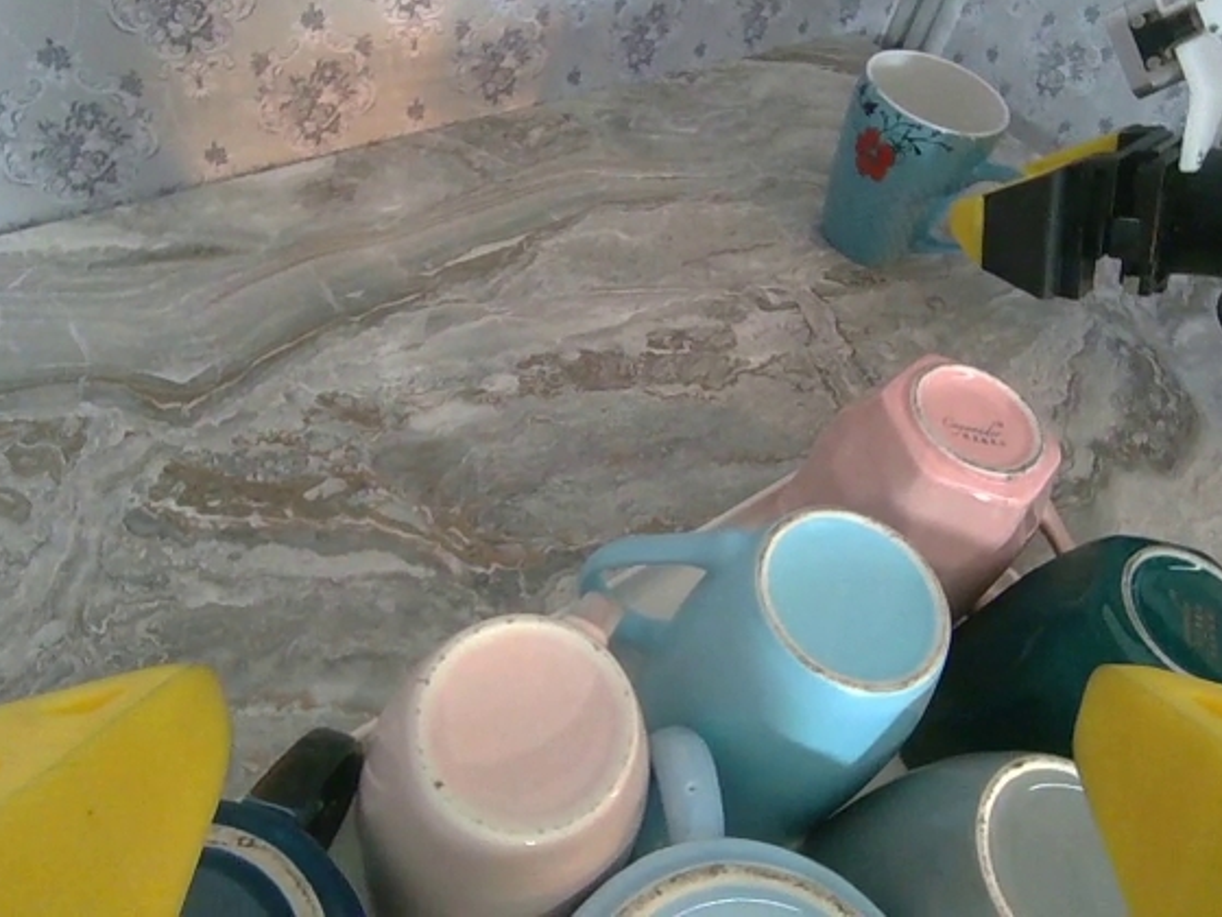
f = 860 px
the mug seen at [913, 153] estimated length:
4.6in
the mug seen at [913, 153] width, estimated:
3.0in
